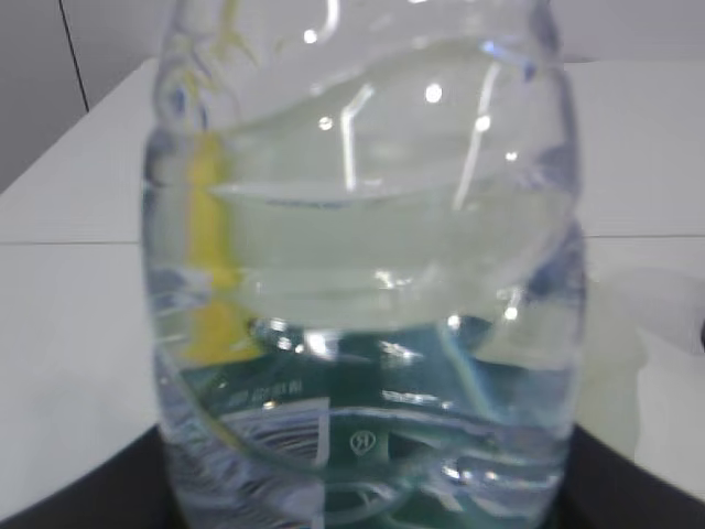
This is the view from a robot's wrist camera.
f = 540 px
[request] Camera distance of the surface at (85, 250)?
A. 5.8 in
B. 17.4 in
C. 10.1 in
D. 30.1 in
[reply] B
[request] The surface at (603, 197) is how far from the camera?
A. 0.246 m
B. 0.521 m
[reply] B
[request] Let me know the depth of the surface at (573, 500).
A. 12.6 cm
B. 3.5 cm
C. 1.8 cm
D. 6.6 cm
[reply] D
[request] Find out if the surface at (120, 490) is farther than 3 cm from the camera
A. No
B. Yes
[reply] B
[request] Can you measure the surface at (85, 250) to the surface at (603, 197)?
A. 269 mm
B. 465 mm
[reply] B
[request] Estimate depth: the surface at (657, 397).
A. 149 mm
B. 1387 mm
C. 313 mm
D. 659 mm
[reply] C
